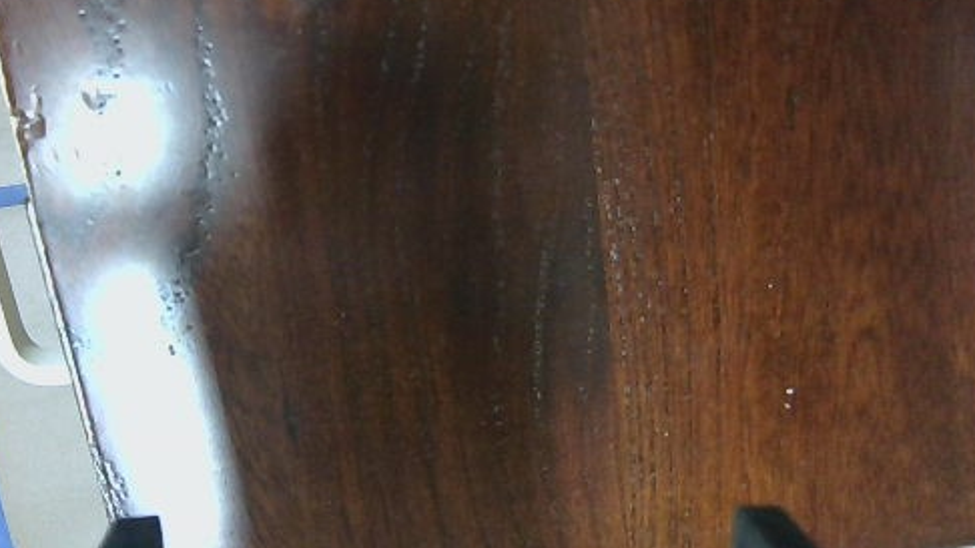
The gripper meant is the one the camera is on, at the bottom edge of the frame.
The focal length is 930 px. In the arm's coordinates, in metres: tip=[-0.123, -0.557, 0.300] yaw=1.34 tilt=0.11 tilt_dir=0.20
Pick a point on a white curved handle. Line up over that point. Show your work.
White curved handle: at (35, 364)
Where the gripper would land: (399, 333)
Gap right in the picture ~ -0.115 m
Gap up in the picture ~ -0.024 m
Picture right, in the arm's axes = (cos(yaw), sin(yaw)) = (cos(1.34), sin(1.34)) = (0.229, 0.973)
Picture up, in the arm's axes = (-sin(yaw), cos(yaw)) = (-0.973, 0.229)
Move = gap right * picture right + gap up * picture up = -0.115 * (0.229, 0.973) + (-0.024) * (-0.973, 0.229) = (-0.003, -0.117) m
Goal = tip + move = (-0.123, -0.557) + (-0.003, -0.117) = (-0.126, -0.674) m
Distance to move = sqrt((-0.003)**2 + (-0.117)**2) = 0.117 m
Already lined up (within 0.02 m)? 0.117 >= 0.02, so no
